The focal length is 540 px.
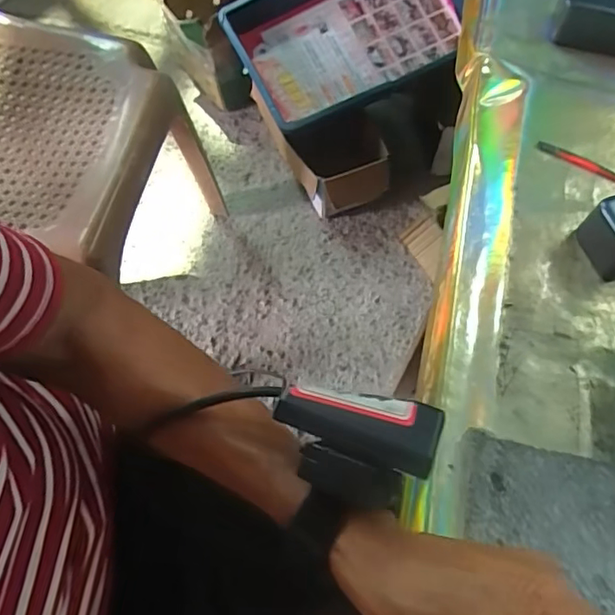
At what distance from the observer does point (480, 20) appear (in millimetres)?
556

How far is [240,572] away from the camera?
1.362 ft

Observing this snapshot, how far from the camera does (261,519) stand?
40.4 centimetres

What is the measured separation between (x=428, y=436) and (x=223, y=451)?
0.314 feet

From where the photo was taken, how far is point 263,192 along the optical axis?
1.08m

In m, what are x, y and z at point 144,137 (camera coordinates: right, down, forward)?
(-0.211, -0.223, 0.706)

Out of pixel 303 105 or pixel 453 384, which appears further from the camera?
pixel 303 105

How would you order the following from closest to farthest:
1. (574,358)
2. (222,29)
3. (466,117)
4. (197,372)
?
(197,372), (574,358), (466,117), (222,29)

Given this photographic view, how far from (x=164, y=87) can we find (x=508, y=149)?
448mm

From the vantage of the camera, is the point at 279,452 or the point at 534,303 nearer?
the point at 279,452

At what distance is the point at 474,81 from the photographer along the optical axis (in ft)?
1.78

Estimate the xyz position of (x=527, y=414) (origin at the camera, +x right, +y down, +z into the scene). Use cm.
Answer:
(16.1, 7.7, 38.7)

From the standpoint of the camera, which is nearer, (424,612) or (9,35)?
(424,612)

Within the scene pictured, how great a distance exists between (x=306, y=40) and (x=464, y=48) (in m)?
0.47

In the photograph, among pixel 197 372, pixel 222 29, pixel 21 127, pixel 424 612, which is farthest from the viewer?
pixel 222 29

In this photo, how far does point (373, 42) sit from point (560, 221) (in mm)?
669

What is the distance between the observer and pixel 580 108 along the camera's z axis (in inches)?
19.71

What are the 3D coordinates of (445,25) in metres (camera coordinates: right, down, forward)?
(0.258, -0.526, 0.947)

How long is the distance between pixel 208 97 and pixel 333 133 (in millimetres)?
362

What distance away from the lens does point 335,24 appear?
0.98 m

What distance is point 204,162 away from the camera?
876 millimetres

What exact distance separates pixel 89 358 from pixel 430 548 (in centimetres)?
18.4

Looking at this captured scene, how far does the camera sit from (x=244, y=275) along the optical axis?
1.03 metres
